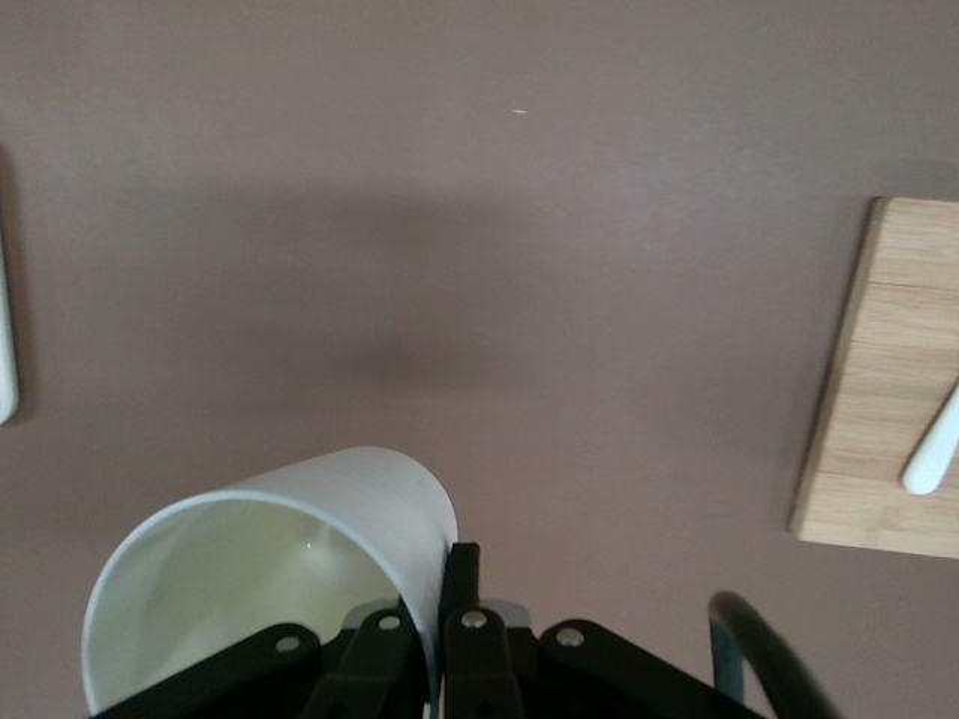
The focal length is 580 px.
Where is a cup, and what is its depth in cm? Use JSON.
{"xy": [310, 539], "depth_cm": 19.7}
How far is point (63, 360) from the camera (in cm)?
42.6
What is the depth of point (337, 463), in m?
0.164
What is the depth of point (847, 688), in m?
0.453
